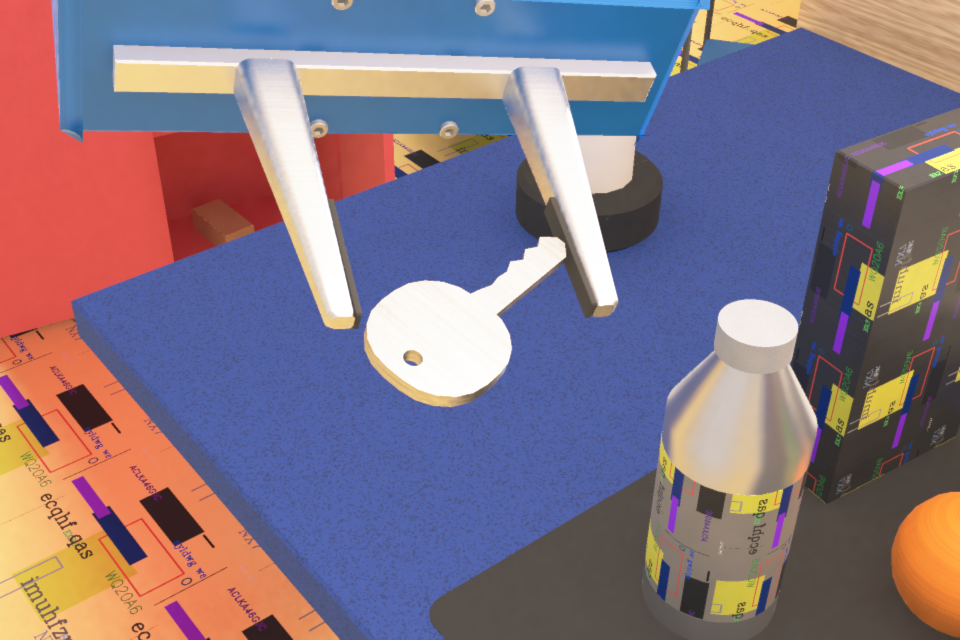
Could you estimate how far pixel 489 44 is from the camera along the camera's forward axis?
29.5cm

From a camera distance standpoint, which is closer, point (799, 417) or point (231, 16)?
point (231, 16)

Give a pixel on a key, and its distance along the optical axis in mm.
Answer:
(453, 331), 242 mm

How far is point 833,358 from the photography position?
0.56m

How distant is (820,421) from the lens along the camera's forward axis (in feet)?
1.92

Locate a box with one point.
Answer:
(884, 307)

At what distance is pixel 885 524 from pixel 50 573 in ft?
3.78

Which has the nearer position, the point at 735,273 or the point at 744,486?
the point at 744,486

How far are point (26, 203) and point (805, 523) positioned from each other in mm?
1426

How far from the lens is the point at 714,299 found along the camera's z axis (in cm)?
73.8

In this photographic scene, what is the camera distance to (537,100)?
0.29 m

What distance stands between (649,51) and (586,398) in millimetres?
370

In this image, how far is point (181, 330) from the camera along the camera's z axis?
708 mm

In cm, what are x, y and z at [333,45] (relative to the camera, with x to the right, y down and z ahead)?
(-3.4, -6.4, 28.4)

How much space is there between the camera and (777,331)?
1.508 feet

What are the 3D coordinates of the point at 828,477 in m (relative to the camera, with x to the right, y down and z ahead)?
(0.169, 0.076, 0.592)

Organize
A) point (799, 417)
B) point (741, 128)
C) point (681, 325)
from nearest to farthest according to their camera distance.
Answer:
point (799, 417) → point (681, 325) → point (741, 128)

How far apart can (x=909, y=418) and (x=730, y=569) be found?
15.5cm

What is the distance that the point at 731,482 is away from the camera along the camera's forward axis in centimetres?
47.4
